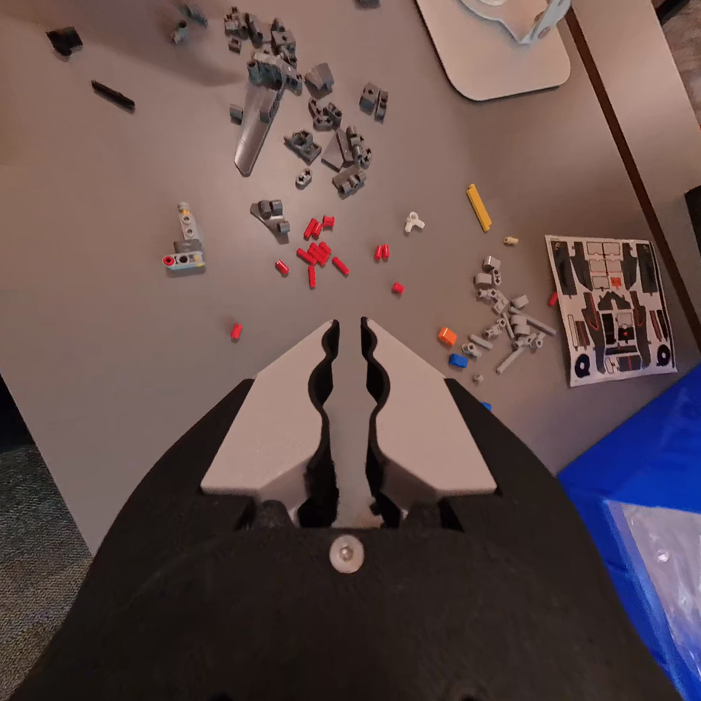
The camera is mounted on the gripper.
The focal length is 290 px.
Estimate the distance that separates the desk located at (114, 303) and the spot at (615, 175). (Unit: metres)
0.496 m
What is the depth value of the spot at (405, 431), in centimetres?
7.6 cm
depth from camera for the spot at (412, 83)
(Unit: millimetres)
262 mm
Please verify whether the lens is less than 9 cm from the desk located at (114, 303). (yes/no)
no
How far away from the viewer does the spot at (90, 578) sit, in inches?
2.0 in
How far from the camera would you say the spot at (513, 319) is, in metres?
0.262 m
